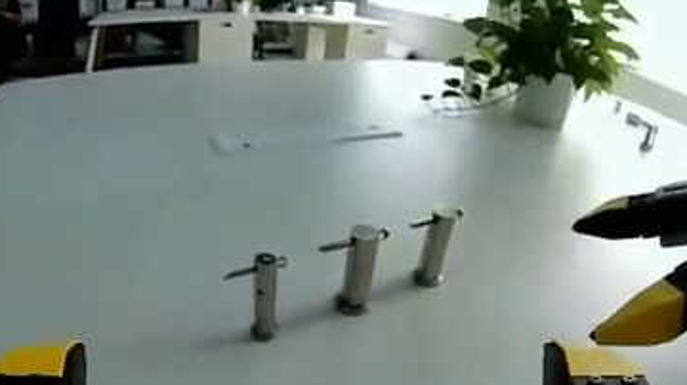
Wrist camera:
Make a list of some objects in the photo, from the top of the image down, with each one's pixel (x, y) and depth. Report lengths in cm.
1. white cabinet: [222, 39]; 276.1 cm
2. metal cylinder with pin: [361, 244]; 25.1 cm

